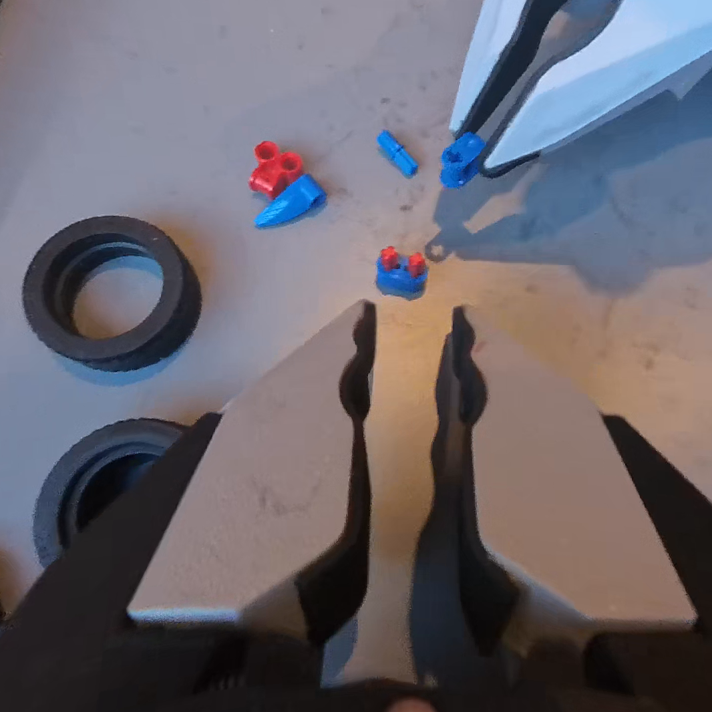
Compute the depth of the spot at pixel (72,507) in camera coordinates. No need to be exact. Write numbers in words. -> thirteen centimetres
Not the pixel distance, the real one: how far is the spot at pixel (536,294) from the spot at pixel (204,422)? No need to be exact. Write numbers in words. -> eleven centimetres
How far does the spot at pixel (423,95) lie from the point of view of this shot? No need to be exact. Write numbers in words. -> eighteen centimetres
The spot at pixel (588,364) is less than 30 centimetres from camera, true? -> yes
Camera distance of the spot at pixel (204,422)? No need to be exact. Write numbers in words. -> ten centimetres
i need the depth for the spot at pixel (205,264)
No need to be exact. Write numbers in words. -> seventeen centimetres
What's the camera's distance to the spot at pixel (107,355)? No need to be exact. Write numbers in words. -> fifteen centimetres
